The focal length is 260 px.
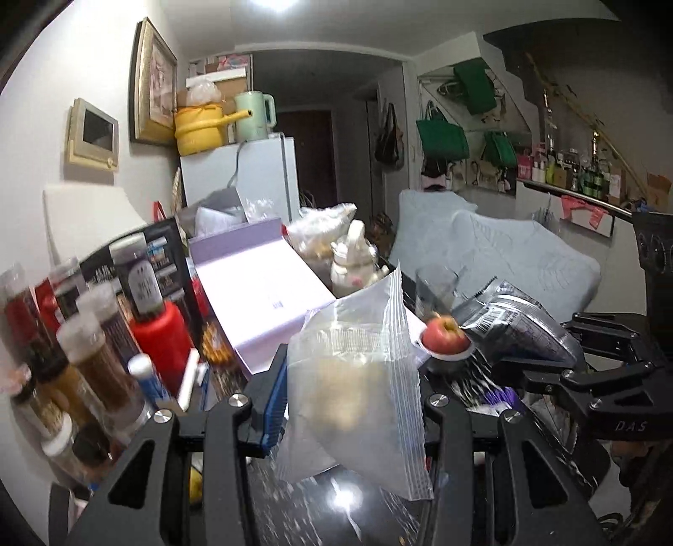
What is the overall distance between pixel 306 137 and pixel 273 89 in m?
1.16

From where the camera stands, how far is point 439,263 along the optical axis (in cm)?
87.7

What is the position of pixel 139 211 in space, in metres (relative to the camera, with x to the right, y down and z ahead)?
(-0.621, -0.230, 0.622)

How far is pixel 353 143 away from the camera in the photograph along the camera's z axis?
10.457ft

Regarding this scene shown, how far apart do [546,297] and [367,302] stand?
1.779ft

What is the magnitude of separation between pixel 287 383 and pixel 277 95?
356.5 cm

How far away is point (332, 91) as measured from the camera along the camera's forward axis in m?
2.59

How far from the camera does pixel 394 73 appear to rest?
1.66 metres

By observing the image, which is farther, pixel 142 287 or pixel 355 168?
pixel 355 168

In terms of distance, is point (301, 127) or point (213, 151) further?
point (301, 127)

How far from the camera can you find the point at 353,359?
0.268 ft

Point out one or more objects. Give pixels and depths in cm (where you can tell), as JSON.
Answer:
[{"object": "clear zip-lock bag", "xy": [353, 378]}, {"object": "snack packet", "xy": [517, 328], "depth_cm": 11.3}]

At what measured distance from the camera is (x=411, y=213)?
3.460 ft

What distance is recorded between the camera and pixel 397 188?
228.2 centimetres

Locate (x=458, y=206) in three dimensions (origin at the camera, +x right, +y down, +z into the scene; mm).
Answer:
(458, -290, 852)

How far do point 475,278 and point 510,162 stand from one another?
214.4cm

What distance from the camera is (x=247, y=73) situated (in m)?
0.92

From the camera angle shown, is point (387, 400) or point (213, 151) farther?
point (213, 151)
